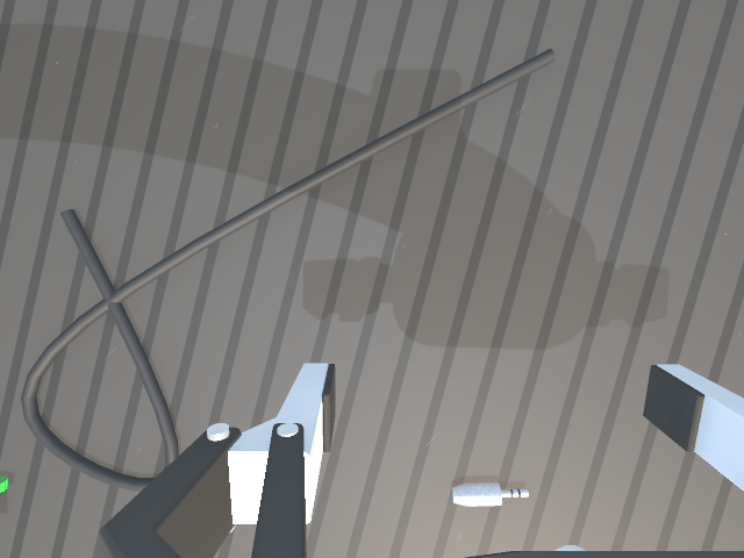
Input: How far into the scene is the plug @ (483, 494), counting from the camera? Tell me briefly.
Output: 20.0 centimetres or so.
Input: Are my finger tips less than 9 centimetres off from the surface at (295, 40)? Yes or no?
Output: No
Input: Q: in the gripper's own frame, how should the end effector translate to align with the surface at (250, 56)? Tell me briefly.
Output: 9.7 centimetres left and 12.7 centimetres up, then it's aligned.
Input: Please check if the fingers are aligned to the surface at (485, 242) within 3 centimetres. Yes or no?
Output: No
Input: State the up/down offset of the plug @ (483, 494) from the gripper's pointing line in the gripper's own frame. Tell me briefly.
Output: Around 7.9 centimetres down, I think.
